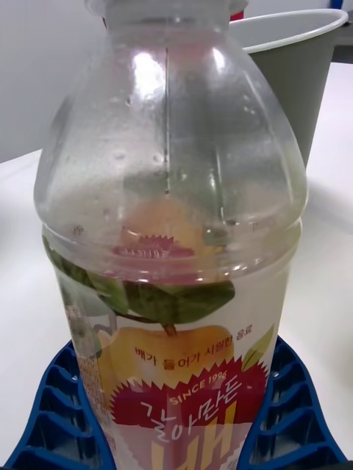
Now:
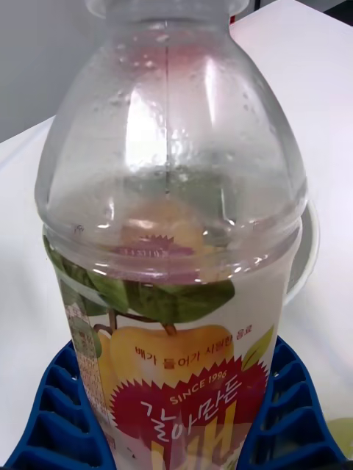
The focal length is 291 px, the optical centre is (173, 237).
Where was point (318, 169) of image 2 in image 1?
[337, 133]
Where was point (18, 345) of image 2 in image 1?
[25, 265]
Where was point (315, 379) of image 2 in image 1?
out of view
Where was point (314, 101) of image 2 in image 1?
[324, 101]
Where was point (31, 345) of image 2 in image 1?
[40, 264]
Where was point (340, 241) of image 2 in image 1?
out of view
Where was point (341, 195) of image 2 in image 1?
out of view
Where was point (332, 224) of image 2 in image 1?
out of view
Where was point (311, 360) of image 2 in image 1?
out of view
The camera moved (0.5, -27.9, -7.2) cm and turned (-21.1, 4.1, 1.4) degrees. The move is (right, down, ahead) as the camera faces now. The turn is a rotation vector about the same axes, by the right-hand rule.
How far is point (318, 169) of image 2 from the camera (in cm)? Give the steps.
In image 1: (337, 133)
Lens distortion: small
With the camera's turn undone = (337, 133) rotated by (21.1, -4.1, -1.4) degrees = (341, -10)
Disparity in y = -10 - 169 = -179 px
Pixels from centre = -10 - 237 = -247 px
Depth = (focal length · move down - pixels from centre · move ahead) / disparity = (291 · (-27.9) - (-247) · (-7.2)) / (-179) = (-8118.9 - 1778.4) / (-179) = -9897.3 / (-179) = 55.3 cm
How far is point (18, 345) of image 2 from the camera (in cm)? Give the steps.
In image 1: (25, 265)
Lens distortion: small
With the camera's turn undone = (25, 265) rotated by (21.1, -4.1, -1.4) degrees = (-8, 159)
Disparity in y = 159 - 345 = -186 px
Pixels from centre = 159 - 237 = -78 px
Depth = (focal length · move down - pixels from centre · move ahead) / disparity = (291 · (-27.9) - (-78) · (-7.2)) / (-186) = (-8118.9 - 561.6) / (-186) = -8680.5 / (-186) = 46.7 cm
